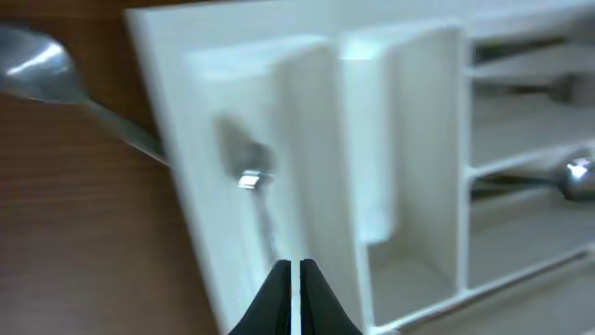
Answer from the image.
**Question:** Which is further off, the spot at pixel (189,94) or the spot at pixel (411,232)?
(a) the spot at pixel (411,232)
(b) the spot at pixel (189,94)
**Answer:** a

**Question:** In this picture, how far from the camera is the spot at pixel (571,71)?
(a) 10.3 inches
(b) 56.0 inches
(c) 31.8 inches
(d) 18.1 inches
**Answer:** a

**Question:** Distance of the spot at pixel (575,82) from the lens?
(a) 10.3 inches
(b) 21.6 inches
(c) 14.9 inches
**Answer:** a

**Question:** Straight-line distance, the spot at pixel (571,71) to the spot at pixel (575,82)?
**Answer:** 0.4 inches

